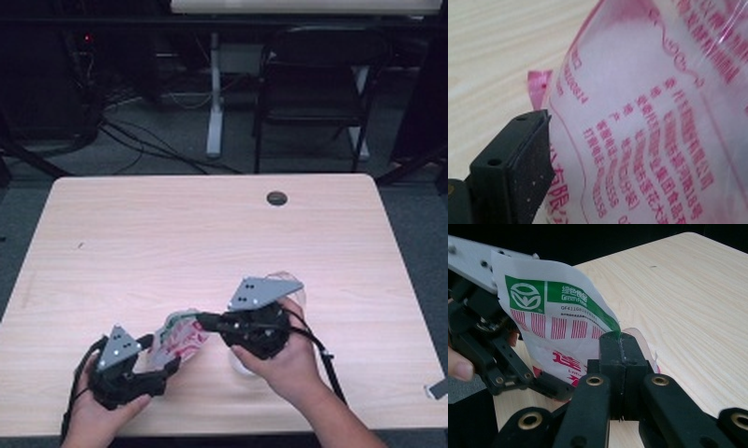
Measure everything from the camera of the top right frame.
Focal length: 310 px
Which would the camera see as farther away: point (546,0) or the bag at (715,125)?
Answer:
Point (546,0), I'd say.
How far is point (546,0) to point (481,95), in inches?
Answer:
I'd say 4.4 in.
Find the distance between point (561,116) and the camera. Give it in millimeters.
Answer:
The depth is 97 mm.
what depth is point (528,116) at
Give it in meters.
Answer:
Close to 0.100 m.
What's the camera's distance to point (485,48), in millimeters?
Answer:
Around 216 mm.
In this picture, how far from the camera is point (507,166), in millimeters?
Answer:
Roughly 73 mm.
